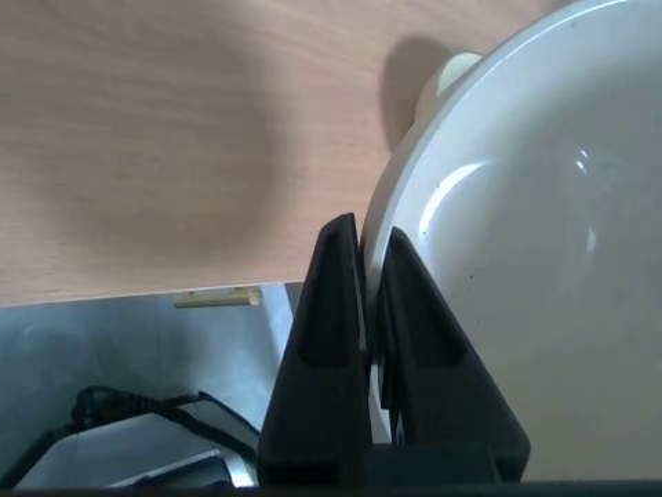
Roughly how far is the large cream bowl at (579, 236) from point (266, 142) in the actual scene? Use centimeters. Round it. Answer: Around 15 cm
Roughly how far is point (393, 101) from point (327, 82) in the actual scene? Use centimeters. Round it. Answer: Around 6 cm
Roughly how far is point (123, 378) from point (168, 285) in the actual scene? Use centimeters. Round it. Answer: Around 81 cm
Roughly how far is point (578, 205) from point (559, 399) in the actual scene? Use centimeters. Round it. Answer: Around 7 cm
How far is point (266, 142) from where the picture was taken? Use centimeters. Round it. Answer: Around 23 cm
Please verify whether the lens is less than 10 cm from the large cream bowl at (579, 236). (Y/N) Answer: N
